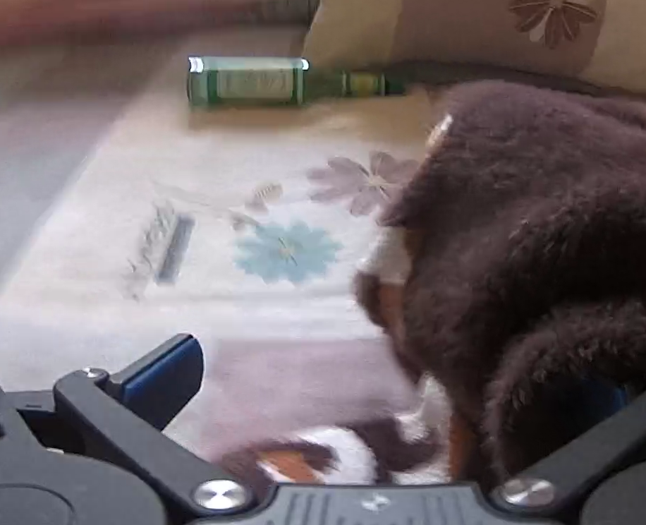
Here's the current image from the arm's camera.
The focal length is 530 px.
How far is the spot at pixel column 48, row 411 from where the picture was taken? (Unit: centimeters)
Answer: approximately 9.1 cm
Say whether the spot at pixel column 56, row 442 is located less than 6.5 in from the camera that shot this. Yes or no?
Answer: yes
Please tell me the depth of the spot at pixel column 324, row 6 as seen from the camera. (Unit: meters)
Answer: approximately 0.568 m
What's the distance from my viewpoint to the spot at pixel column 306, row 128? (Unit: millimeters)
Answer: approximately 505 mm
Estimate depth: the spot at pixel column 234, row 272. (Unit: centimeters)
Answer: approximately 34.9 cm
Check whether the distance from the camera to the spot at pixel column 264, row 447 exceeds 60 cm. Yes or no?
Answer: no
